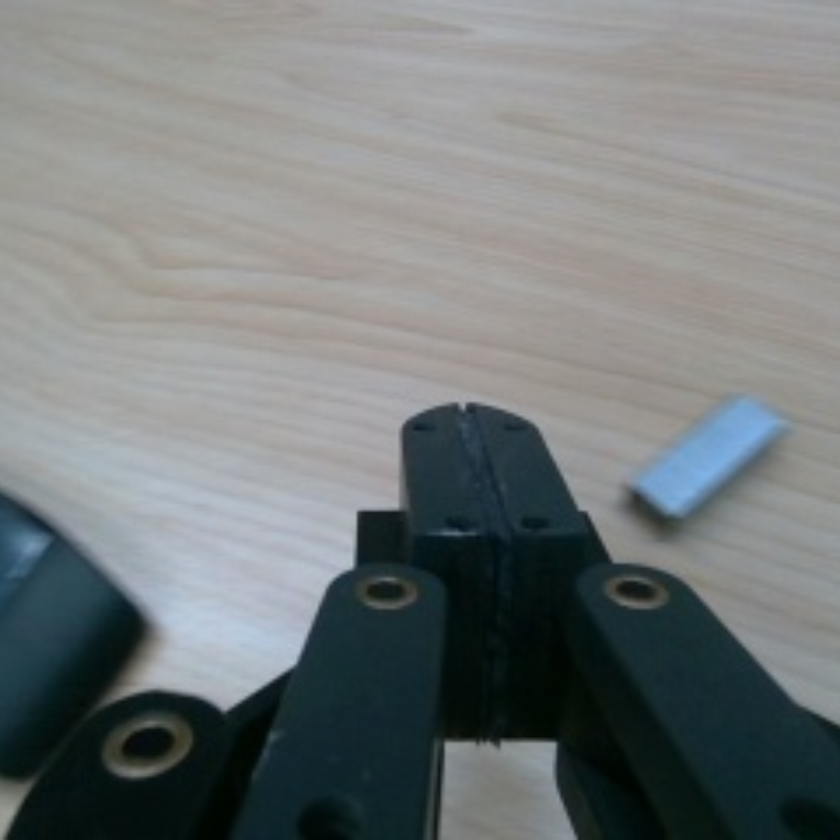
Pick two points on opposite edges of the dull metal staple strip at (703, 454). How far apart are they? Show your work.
Actual span ≈ 1.3 cm
Endpoints: (686, 435), (727, 482)
Span in pixels = √((727 − 686)² + (482 − 435)²) = 62 px
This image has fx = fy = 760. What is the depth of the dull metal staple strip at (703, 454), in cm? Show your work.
Depth = focal length × actual span / span in pixels = 760 × 1.3 / 62 = 15.9 cm
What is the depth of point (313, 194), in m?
0.25
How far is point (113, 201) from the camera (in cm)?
26.1
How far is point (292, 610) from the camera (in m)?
0.16
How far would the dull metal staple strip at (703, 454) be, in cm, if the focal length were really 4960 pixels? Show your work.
Depth = focal length × actual span / span in pixels = 4960 × 1.3 / 62 = 104.0 cm
